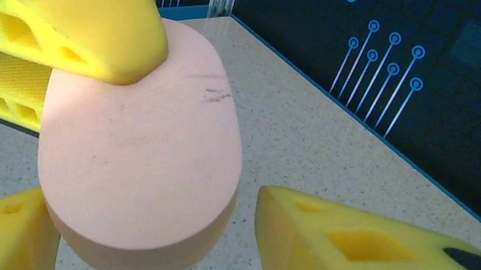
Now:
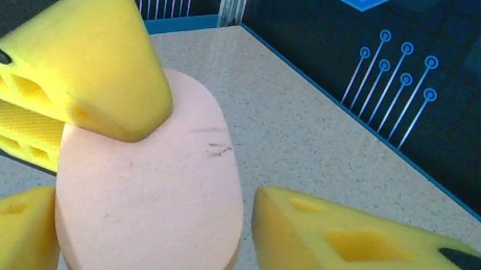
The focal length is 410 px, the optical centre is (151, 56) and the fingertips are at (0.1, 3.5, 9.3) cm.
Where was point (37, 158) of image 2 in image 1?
[25, 120]
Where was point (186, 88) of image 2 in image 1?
[182, 35]
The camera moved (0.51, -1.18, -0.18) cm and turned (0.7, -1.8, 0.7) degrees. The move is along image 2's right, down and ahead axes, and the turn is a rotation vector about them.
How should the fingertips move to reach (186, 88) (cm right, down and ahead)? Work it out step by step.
Match in image 1: (182, 35)
Lens distortion: small
Corrected for the turn = (182, 35) rotated by (-0.7, 1.8, -0.7) degrees = (195, 40)
Shift in y = 40 - 88 = -48 px
Pixels from centre = 40 - 56 = -16 px
Depth = (focal length · move down - pixels from centre · move ahead) / shift = (410 · (-1.18) - (-16) · (-0.18)) / (-48) = (-483.8 - 2.88) / (-48) = -486.68 / (-48) = 10.1 cm
Right of the camera = (x - centre x) · depth / focal length = (186 - 151) · 10.1 / 410 = 0.9 cm
Down from the camera = (y - centre y) · depth / focal length = (88 - 56) · 10.1 / 410 = 0.8 cm
From the fingertips = (right, down, depth) - fingertips = (0.9, 0.8, 10.1) - (0.1, 3.5, 9.3) = (0.8, -2.7, 0.8) cm
If I closed now, would that point be between the fingertips? no
